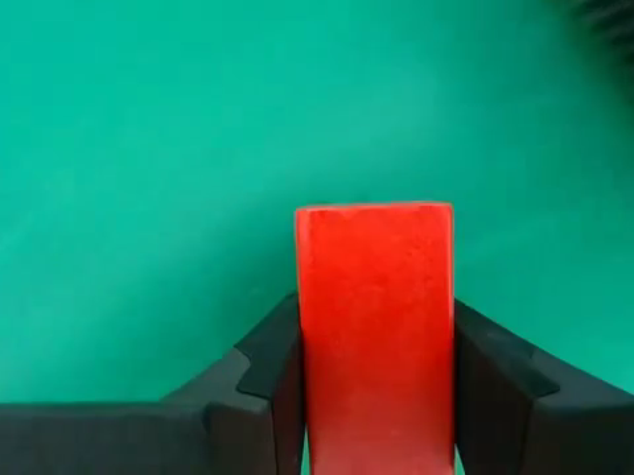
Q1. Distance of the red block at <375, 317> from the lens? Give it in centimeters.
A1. It's 8.0 cm away.

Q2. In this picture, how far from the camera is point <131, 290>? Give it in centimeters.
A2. Close to 13.1 cm.

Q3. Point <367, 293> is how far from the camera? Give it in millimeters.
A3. It's about 80 mm away.

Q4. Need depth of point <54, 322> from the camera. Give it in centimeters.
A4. It's 12.9 cm away.

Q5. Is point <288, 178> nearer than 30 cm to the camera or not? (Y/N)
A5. Y

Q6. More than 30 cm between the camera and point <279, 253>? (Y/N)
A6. N

